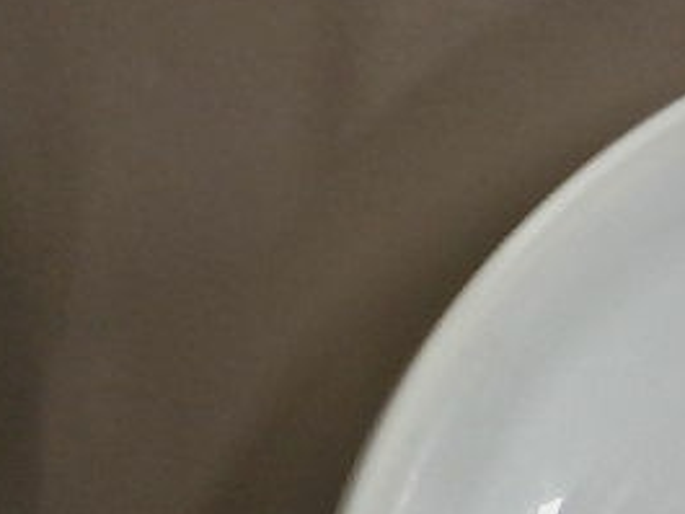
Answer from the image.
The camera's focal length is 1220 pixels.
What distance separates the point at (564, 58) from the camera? Approximately 16.1 cm
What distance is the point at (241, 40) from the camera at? Approximately 14.9 cm
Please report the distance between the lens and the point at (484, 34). Approximately 15.7 cm
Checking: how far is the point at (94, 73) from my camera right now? Approximately 14.5 cm
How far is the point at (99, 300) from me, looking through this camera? Approximately 15.0 cm
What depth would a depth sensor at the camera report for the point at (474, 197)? Approximately 16.1 cm
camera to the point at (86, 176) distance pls Approximately 14.7 cm
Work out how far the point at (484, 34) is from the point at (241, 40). Approximately 3.2 cm
